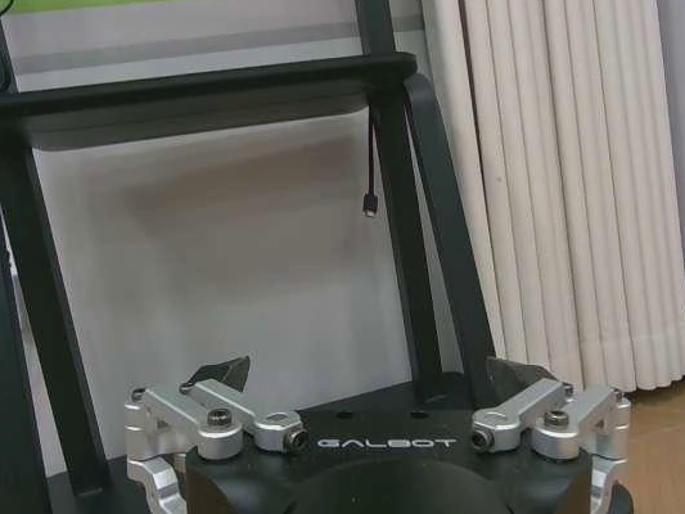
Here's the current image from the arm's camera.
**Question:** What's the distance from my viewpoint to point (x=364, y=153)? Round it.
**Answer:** roughly 87 centimeters

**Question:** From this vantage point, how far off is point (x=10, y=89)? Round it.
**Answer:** roughly 61 centimeters

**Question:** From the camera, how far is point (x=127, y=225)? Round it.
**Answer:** roughly 80 centimeters

